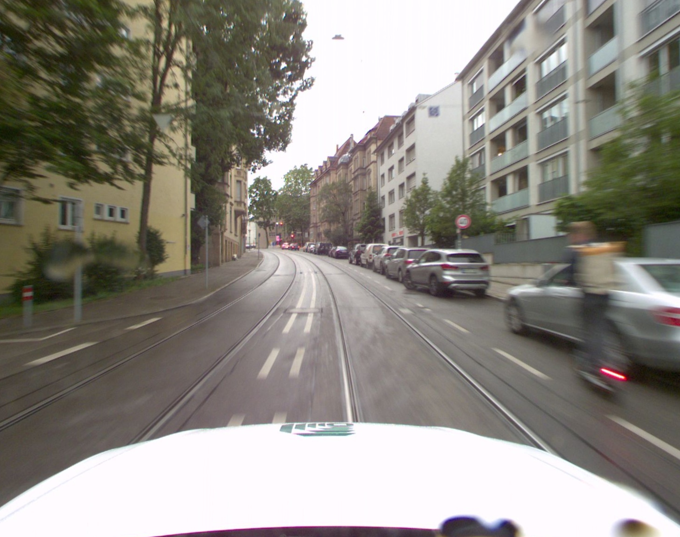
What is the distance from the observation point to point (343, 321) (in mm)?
9720

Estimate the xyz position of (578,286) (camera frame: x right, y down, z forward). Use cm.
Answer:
(255, 19, 510)

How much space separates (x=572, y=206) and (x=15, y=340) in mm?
15313

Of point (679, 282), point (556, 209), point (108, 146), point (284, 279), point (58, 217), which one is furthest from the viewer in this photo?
point (284, 279)

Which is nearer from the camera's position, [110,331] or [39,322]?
[110,331]

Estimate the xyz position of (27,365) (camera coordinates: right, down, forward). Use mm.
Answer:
(-4480, 1363, 6225)

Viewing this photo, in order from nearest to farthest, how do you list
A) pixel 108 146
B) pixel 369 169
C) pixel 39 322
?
1. pixel 39 322
2. pixel 108 146
3. pixel 369 169

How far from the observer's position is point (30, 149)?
44.6 feet

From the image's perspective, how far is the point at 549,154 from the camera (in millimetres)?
24246

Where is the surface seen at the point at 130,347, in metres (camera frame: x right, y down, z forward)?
(-3.49, 1.29, 7.31)

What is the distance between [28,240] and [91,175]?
4.24 m

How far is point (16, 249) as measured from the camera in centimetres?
1559

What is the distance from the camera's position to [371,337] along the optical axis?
7976mm

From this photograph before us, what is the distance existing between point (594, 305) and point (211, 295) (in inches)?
518

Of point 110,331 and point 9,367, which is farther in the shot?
point 110,331

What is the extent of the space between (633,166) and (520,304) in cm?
603

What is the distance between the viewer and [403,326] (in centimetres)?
912

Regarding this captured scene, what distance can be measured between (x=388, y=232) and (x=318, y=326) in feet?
159

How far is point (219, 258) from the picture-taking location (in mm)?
37969

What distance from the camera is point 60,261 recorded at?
13409 mm

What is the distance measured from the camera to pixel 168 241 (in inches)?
835

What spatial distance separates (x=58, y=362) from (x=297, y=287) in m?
12.3

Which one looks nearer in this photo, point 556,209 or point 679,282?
point 679,282
